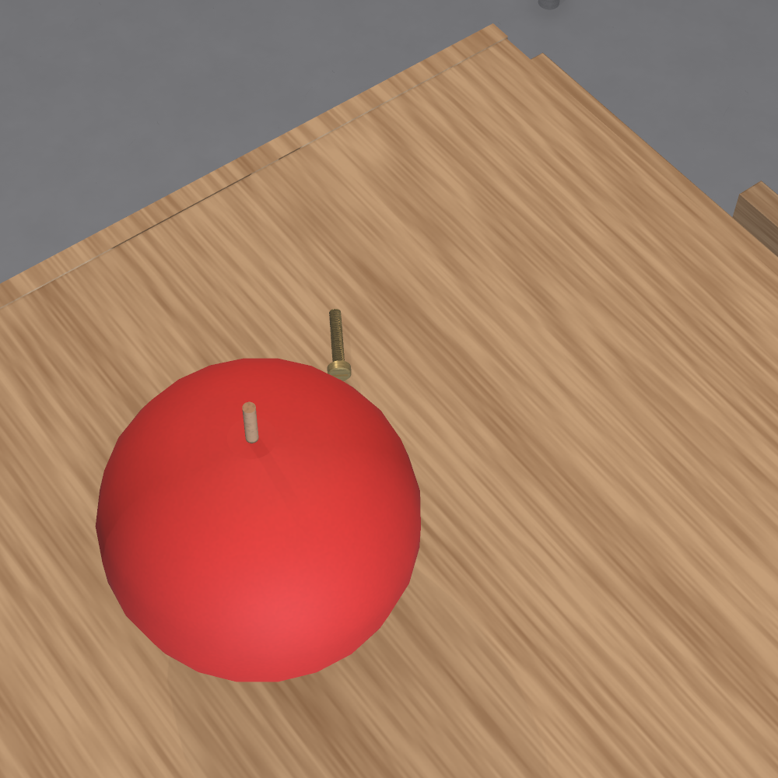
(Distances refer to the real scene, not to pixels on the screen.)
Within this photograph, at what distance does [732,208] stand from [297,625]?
64.62 inches

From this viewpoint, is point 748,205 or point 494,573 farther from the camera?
point 748,205

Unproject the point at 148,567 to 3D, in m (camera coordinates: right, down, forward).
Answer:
(-0.045, 0.034, 0.296)

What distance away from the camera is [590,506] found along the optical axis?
1.180ft

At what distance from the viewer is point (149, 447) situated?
301 millimetres

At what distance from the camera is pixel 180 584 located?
29.3 centimetres

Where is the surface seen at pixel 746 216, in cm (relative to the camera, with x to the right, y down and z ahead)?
(14.1, -6.8, 61.9)

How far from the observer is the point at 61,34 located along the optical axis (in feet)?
6.595

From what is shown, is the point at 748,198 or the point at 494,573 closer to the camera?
the point at 494,573

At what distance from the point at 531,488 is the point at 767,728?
0.074m

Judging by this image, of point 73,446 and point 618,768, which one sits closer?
point 618,768

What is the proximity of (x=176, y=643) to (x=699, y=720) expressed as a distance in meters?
0.112

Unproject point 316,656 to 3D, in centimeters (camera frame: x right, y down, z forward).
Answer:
(-1.4, 5.2, 30.4)

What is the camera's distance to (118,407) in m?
0.373

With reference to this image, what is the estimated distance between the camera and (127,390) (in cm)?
37.6

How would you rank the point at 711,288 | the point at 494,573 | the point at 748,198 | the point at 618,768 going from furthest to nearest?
the point at 748,198 → the point at 711,288 → the point at 494,573 → the point at 618,768

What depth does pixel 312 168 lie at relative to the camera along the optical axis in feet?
1.370

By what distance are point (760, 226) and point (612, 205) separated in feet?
0.724

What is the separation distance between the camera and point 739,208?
620mm

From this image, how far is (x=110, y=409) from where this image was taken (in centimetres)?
37.3

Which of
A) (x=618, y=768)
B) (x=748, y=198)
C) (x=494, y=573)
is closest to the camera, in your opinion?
(x=618, y=768)

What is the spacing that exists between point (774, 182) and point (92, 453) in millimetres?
1630

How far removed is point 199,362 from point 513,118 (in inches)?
4.52
